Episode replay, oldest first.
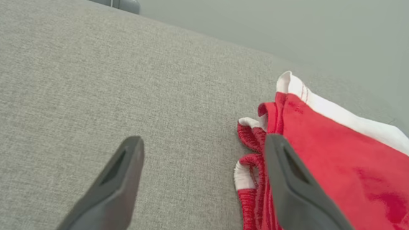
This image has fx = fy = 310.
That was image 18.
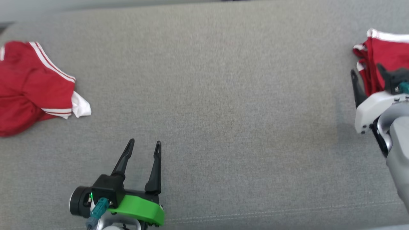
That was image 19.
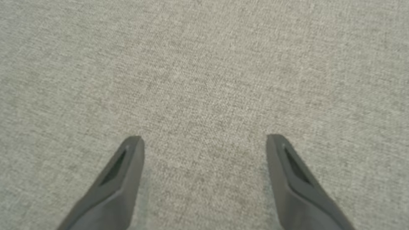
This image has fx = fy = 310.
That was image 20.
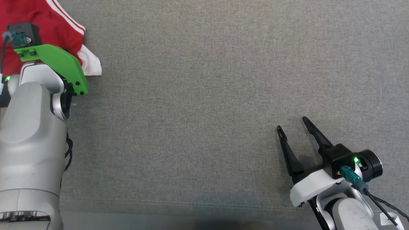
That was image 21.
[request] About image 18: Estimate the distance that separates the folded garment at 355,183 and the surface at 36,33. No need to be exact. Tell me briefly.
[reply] About 11 inches apart.
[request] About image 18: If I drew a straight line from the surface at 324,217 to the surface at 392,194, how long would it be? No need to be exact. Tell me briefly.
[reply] About 7 inches.
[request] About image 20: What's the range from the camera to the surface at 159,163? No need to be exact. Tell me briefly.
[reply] Around 5 inches.
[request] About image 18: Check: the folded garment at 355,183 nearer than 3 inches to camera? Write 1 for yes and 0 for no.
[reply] 0
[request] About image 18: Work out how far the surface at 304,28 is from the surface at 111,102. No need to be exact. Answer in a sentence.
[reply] My estimate is 21 inches.
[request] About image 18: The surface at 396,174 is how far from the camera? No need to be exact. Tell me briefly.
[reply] Looks like 9 inches.
